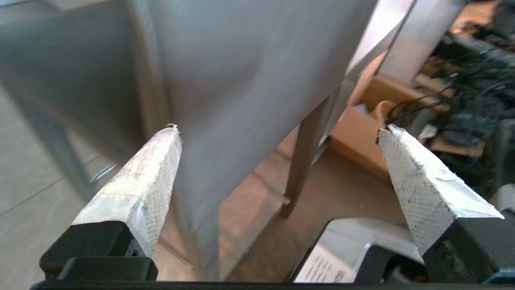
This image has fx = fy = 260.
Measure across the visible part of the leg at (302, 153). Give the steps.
Actual size ≈ 4.9 cm
Opposite edges: (294, 150), (313, 157)
Apparent size = √((313 - 294)² + (157 - 150)²) = 20 px
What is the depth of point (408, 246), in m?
0.56
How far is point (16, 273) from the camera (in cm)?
64.3
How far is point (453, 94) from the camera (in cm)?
86.5
